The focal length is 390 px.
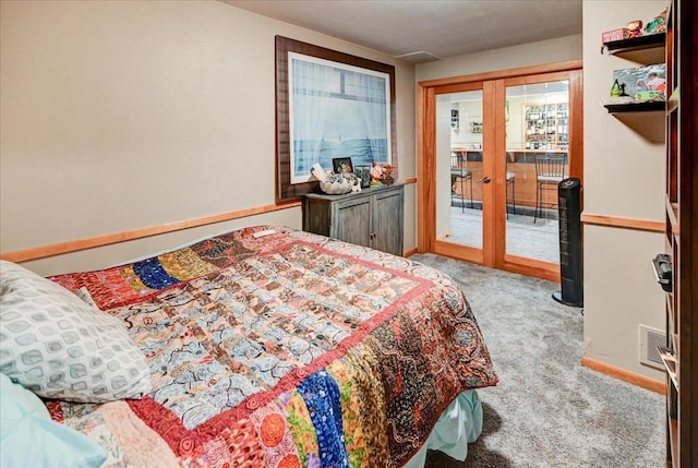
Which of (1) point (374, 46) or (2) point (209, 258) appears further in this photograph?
(1) point (374, 46)

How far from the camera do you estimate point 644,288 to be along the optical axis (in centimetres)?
227

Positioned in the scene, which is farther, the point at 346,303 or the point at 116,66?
the point at 116,66

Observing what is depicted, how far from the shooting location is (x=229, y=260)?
90.6 inches

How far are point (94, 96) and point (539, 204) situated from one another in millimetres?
4082

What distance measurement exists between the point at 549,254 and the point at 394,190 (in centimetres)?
179

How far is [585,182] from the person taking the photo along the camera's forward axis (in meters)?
2.40

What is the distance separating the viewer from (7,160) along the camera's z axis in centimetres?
190

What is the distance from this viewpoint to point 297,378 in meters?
1.18

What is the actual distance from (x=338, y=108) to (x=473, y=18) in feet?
4.49

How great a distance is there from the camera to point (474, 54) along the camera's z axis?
4246 millimetres

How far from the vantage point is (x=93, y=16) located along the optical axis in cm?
214

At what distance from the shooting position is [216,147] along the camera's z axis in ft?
9.18

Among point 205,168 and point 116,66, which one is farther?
point 205,168

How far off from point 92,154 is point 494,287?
11.6 feet

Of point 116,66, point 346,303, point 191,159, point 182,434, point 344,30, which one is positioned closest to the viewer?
point 182,434

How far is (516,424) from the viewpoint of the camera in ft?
6.61

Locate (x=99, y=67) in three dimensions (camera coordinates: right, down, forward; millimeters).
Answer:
(-1414, -947, 2186)

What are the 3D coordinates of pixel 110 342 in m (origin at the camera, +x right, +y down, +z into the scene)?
(-0.73, 0.33, 1.19)

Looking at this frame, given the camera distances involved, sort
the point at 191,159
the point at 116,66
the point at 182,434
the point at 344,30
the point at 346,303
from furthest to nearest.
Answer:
the point at 344,30 > the point at 191,159 > the point at 116,66 > the point at 346,303 > the point at 182,434

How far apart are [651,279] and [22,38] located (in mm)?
3611

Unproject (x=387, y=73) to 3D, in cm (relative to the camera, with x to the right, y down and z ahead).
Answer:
(43, -177, 425)

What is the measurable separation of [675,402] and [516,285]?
9.45 ft
